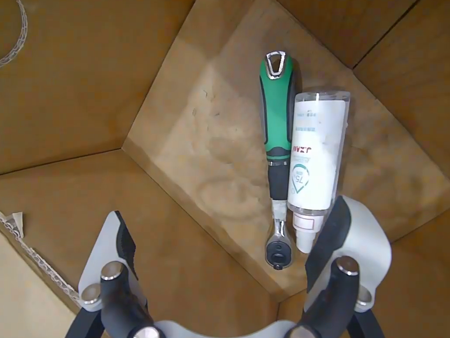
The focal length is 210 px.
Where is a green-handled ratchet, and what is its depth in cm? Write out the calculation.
Position in the image: (276, 125)
Edges: (277, 51), (277, 269)
Span in the image = 269 - 51 = 218 px
Actual span ~ 20.5 cm
Depth = focal length * actual span / span in the image = 210 * 20.5 / 218 = 19.7 cm
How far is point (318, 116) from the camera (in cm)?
15.6
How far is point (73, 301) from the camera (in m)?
0.136
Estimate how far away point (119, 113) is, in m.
0.223
